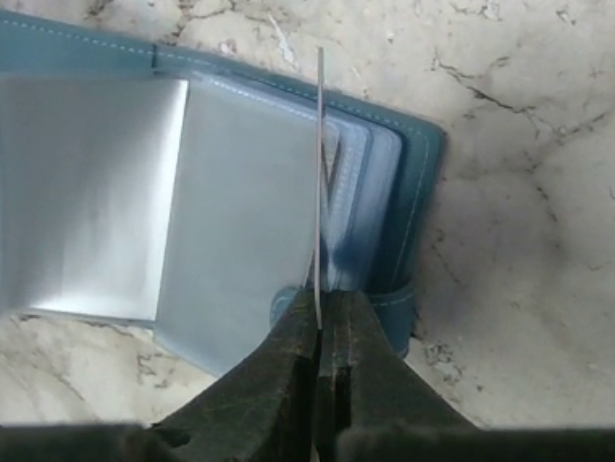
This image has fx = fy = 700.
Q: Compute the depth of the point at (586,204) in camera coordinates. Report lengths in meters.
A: approx. 0.168 meters
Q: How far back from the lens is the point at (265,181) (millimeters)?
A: approx. 206 millimeters
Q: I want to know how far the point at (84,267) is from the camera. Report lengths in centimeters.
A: approx. 24.1 centimeters
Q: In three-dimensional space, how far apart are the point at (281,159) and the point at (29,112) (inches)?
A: approx. 3.5 inches
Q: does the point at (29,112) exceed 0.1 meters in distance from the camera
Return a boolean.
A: true
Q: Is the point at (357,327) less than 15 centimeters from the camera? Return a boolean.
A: true
